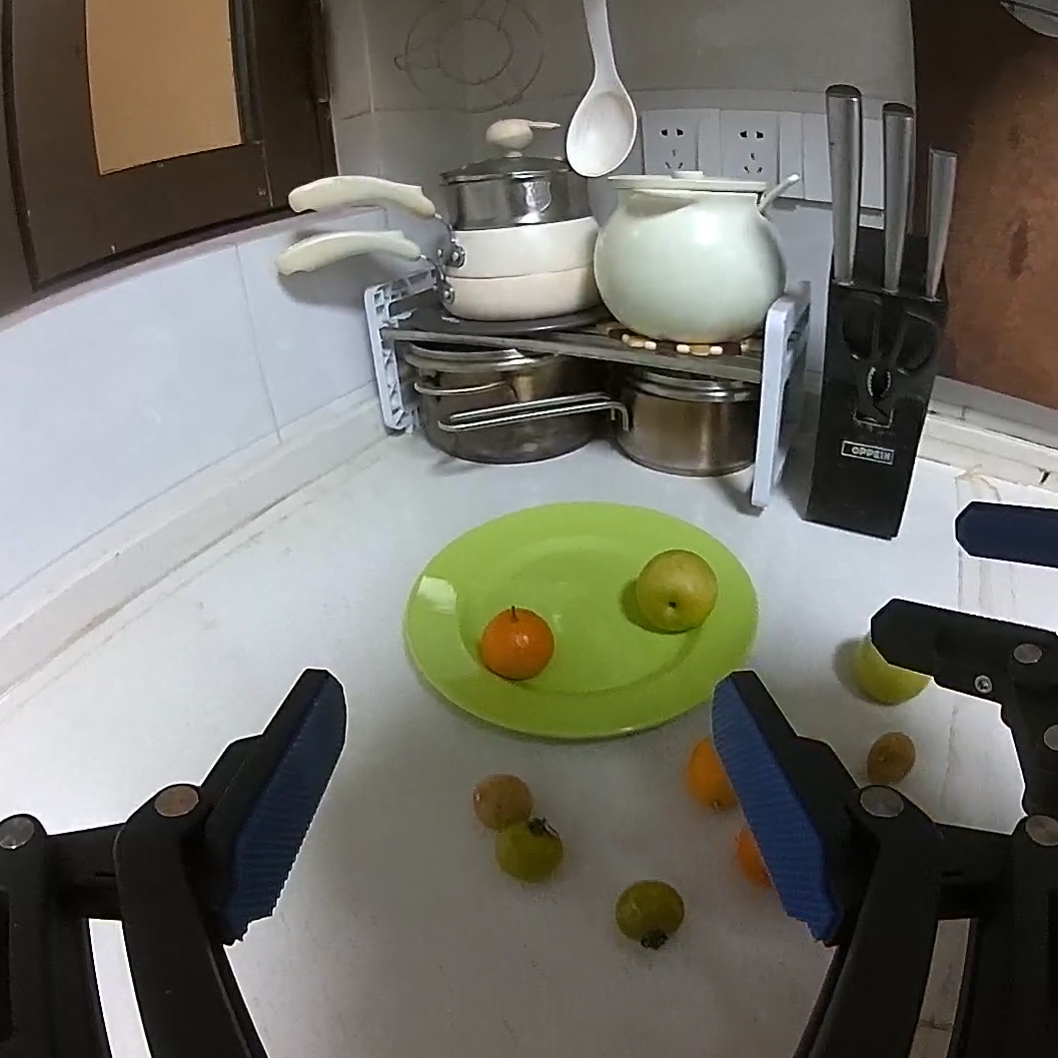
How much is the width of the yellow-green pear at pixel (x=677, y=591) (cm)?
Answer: ~5.0 cm.
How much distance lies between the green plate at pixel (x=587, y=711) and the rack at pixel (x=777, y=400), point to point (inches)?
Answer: ~10.1 in.
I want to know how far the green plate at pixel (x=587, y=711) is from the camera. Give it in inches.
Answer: ~12.3 in.
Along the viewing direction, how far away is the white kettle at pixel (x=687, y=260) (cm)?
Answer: ~40.3 cm.
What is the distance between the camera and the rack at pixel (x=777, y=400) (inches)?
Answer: ~16.2 in.
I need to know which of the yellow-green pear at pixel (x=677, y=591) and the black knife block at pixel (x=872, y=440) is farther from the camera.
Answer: The black knife block.
